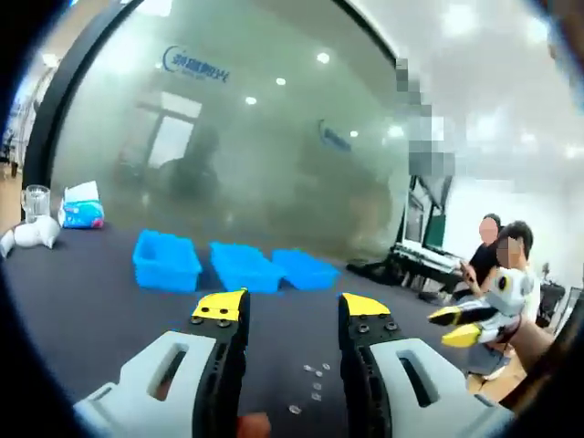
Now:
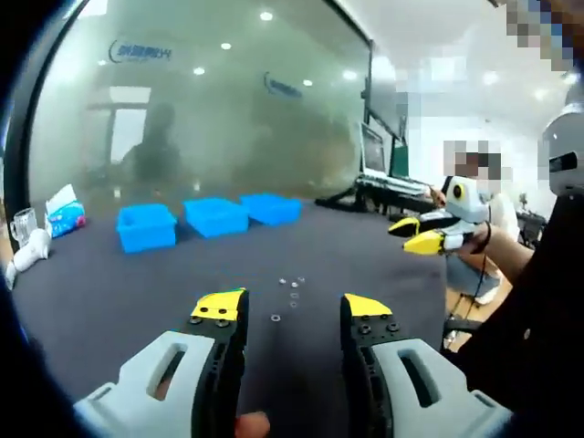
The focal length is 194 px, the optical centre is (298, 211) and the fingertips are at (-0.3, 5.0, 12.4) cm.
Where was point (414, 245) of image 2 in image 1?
[452, 339]
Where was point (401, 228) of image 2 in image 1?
[441, 316]
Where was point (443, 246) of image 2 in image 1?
[478, 340]
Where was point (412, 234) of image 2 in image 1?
[450, 324]
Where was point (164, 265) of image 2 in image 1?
[178, 315]
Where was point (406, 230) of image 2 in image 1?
[445, 318]
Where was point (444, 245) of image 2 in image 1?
[479, 339]
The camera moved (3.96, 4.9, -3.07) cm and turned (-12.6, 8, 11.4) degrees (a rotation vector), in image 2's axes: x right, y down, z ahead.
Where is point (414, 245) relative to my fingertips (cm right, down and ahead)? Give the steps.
In image 1: (452, 339)
Lens distortion: too large to triangulate
Estimated depth ≈ 22.1 cm
Right of the camera ≈ 15.5 cm
Down from the camera ≈ 4.6 cm
From the fingertips = (right, down, depth) - fingertips = (15.5, 4.6, 22.1) - (-0.3, 5.0, 12.4) = (15.8, -0.4, 9.7) cm
Would closing now pinch that exact spot? no
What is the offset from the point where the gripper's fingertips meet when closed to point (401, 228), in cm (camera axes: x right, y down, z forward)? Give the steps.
In image 1: (441, 316)
Lens distortion: too large to triangulate
Estimated depth ≈ 28.1 cm
Right of the camera ≈ 16.8 cm
Down from the camera ≈ 2.8 cm
From the fingertips = (right, down, depth) - fingertips = (16.8, 2.8, 28.1) - (-0.3, 5.0, 12.4) = (17.1, -2.2, 15.7) cm
Would closing now pinch that exact spot? no
